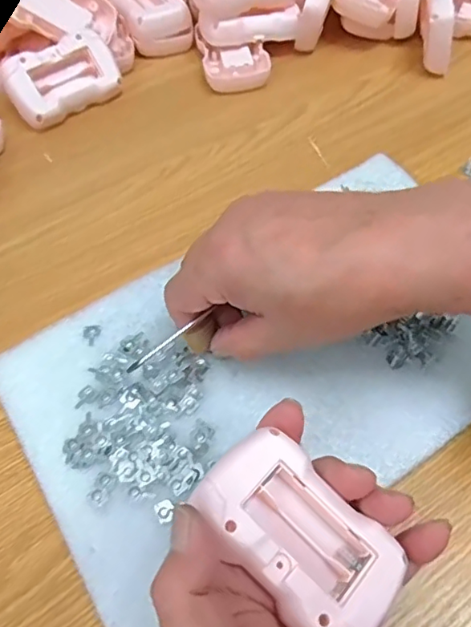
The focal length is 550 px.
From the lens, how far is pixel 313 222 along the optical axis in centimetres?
23.8

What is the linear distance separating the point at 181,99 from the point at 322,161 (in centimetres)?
14.0

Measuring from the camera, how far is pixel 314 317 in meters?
0.238

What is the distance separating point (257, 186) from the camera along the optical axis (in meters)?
0.410

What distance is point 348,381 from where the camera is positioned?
0.990 feet

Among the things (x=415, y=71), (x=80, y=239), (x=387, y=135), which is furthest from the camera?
(x=415, y=71)

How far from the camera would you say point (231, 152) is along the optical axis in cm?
43.1

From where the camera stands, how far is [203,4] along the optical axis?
1.550 feet

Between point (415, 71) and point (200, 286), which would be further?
point (415, 71)

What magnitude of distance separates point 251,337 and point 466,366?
126 mm

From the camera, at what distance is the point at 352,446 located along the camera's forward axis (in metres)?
0.280

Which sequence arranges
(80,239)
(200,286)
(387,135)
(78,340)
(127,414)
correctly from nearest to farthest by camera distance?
1. (200,286)
2. (127,414)
3. (78,340)
4. (80,239)
5. (387,135)

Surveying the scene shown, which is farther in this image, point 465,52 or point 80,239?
point 465,52

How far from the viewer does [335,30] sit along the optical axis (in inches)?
20.12

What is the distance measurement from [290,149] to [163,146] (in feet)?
0.325

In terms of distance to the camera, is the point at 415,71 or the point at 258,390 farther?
the point at 415,71

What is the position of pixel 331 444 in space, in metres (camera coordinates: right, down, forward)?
(0.050, 0.069, 0.281)

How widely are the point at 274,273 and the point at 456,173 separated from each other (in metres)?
0.249

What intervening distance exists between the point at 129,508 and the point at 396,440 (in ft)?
0.464

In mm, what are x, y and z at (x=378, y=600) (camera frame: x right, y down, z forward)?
(55, 110, 201)

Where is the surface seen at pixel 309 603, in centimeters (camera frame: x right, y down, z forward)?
(2.7, 10.8, 19.6)

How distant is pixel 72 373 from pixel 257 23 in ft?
1.118

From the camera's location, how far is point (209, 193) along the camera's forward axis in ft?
1.330
